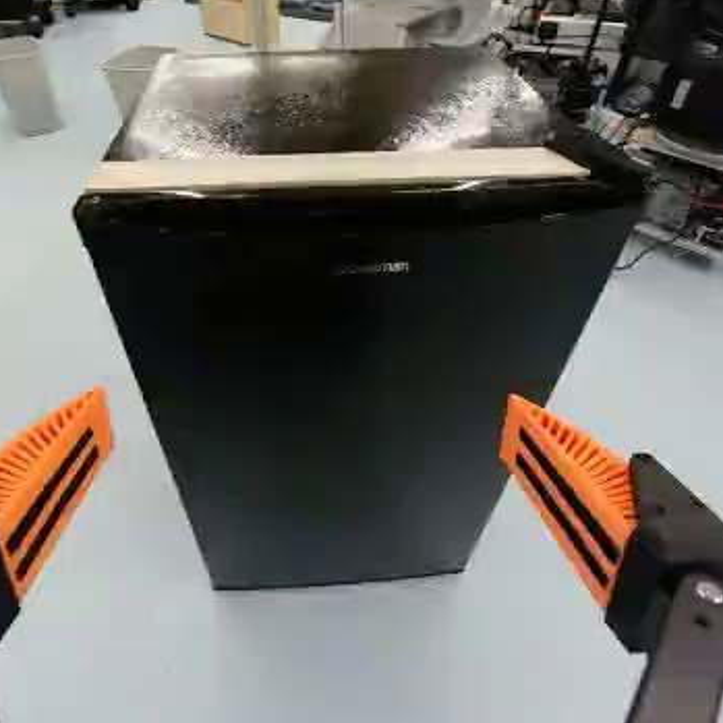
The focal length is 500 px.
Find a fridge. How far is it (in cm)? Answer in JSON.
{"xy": [344, 382], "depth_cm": 54.3}
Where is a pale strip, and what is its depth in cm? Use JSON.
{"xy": [336, 168], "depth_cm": 44.1}
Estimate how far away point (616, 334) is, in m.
1.44
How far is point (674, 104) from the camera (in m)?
1.48
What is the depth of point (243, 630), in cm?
87.9
